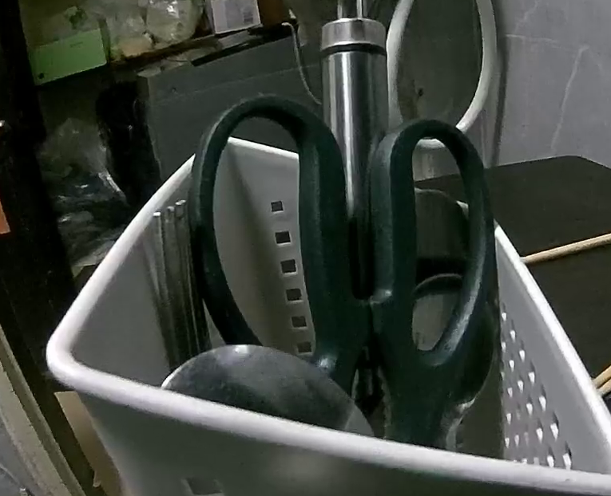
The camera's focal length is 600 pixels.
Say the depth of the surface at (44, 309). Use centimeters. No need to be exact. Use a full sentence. The distance from the camera to the surface at (44, 309) is 163 cm.
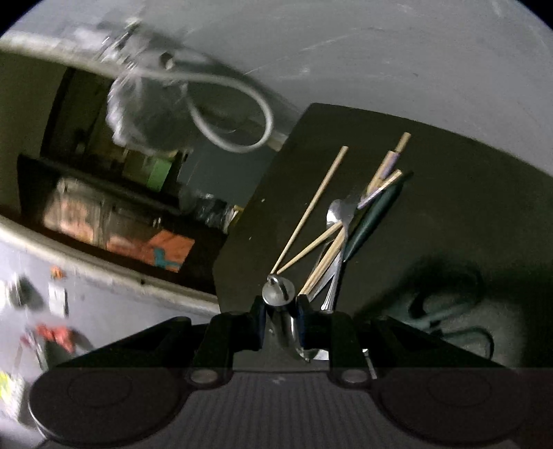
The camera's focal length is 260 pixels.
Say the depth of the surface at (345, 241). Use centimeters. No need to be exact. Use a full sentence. The distance from the camera to the surface at (345, 241) is 29 cm.
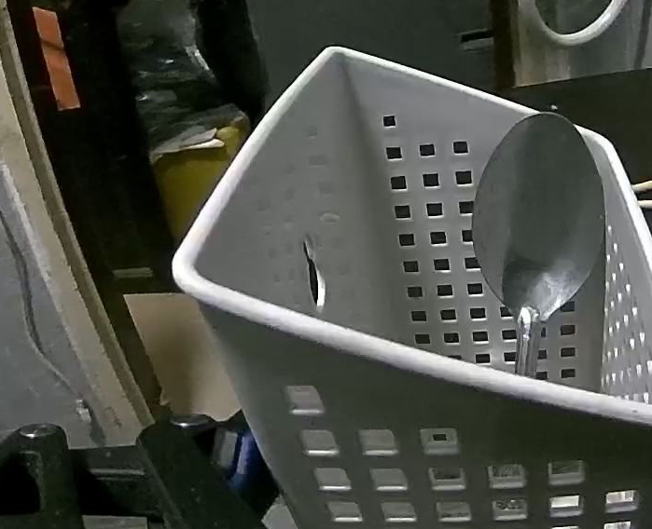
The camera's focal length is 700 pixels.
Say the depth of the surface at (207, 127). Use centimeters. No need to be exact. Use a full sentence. The distance from the camera to the surface at (207, 127) is 174 cm.
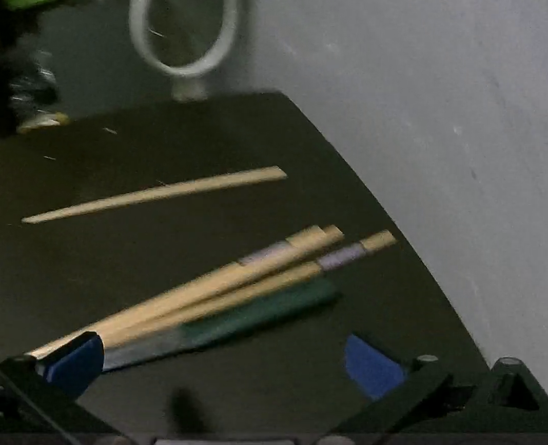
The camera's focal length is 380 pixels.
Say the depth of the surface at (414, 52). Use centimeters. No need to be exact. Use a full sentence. The distance from the camera to the surface at (414, 52) is 22 cm.
